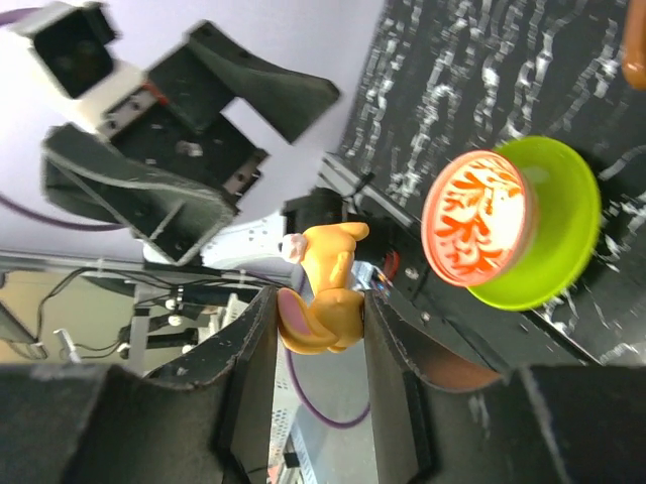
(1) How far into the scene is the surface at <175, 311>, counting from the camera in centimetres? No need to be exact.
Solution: 132 centimeters
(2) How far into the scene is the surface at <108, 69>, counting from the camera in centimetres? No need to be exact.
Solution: 25 centimeters
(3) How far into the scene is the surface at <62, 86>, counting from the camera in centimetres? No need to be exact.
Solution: 23 centimeters
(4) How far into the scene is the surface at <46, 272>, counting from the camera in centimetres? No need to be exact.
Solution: 70 centimeters
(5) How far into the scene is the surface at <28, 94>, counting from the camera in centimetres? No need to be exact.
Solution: 58 centimeters
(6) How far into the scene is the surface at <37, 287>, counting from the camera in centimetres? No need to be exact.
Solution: 72 centimeters
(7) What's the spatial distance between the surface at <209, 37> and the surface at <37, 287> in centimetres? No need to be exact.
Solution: 68 centimeters
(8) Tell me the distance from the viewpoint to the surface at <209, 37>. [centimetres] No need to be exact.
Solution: 25 centimeters
